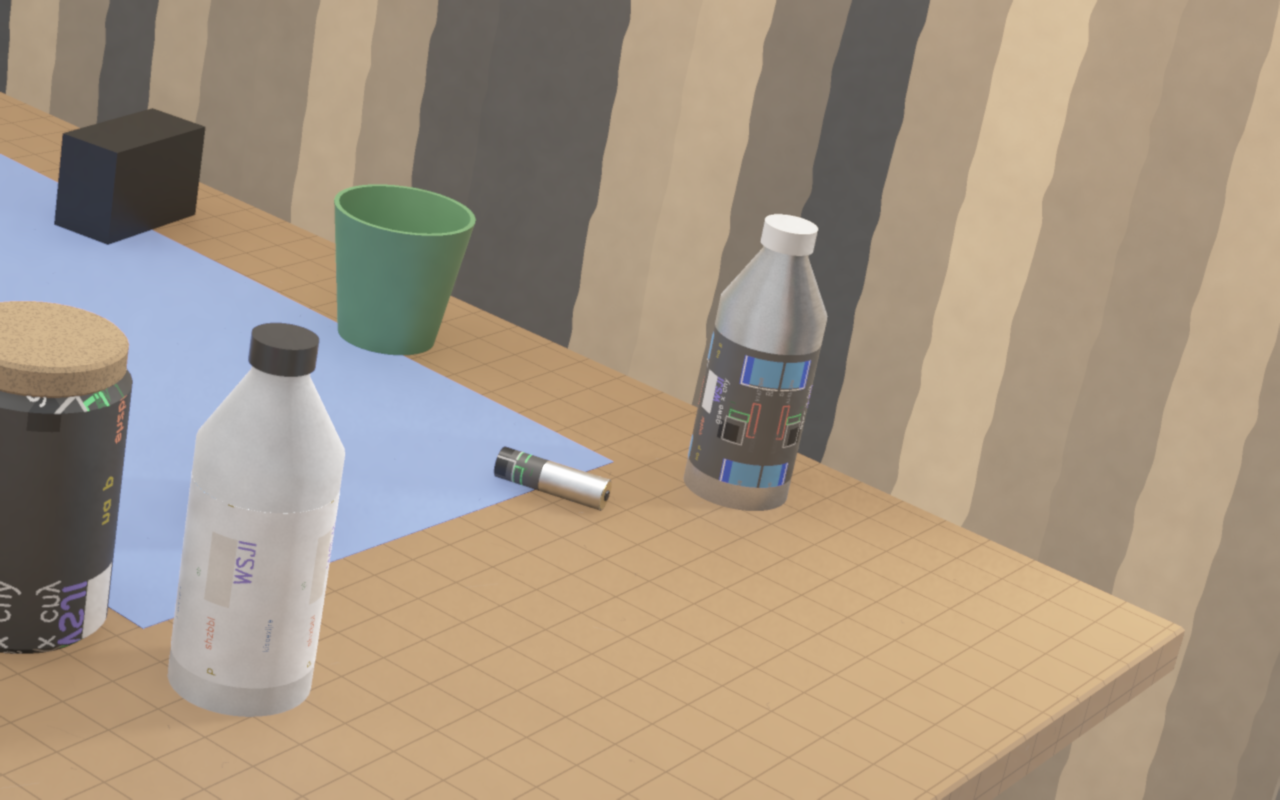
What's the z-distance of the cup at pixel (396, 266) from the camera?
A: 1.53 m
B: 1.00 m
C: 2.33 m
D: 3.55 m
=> A
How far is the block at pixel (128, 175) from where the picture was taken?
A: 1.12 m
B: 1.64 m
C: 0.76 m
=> B
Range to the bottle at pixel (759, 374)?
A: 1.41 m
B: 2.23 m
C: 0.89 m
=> A
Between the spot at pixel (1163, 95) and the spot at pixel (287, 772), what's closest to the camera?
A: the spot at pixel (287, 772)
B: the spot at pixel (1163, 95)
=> A
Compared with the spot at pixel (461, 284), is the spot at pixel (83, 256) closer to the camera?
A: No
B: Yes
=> B
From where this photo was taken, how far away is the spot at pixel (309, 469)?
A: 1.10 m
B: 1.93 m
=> A
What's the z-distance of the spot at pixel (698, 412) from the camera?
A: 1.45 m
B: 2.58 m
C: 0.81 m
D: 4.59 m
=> A
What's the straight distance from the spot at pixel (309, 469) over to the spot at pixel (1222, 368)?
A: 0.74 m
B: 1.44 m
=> A
